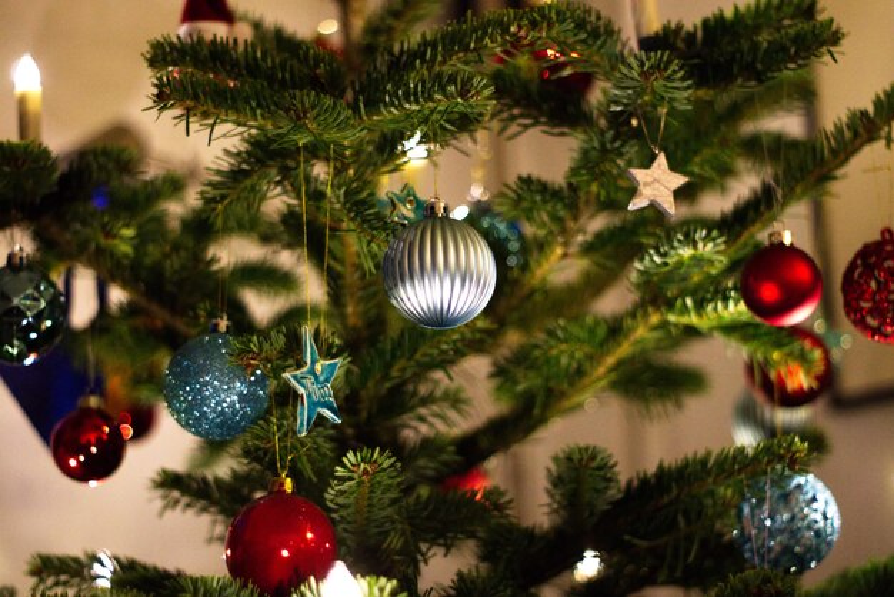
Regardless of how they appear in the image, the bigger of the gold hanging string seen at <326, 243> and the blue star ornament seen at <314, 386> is the gold hanging string.
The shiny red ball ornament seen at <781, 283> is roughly 0.049 meters across.
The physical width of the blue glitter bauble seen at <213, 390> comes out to 0.060 meters.
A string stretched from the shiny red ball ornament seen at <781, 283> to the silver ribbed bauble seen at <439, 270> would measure 0.221 meters.
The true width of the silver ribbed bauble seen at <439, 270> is 0.060 meters.
